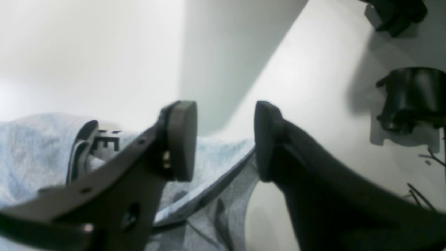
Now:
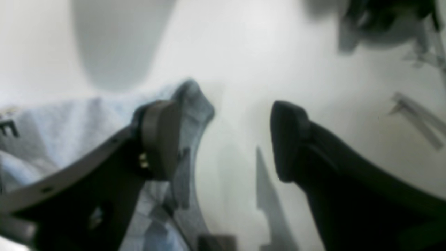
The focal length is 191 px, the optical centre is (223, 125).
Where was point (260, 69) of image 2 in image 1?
hidden
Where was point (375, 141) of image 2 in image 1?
hidden
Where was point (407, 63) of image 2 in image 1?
[420, 160]
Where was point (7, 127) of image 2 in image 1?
[110, 142]
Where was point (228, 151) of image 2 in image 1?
[276, 198]
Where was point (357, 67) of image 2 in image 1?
[383, 155]
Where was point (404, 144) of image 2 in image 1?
hidden
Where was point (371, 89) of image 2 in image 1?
[393, 174]
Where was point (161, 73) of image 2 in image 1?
[236, 127]
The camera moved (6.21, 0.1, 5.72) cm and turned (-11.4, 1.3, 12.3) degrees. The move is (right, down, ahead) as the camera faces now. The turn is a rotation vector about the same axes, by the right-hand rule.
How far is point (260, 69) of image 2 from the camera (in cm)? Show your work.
Match in image 1: hidden, so can't triangulate
Depth ≈ 16.4 cm
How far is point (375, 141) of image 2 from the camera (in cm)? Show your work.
Match in image 1: hidden, so can't triangulate
Depth ≈ 15.6 cm
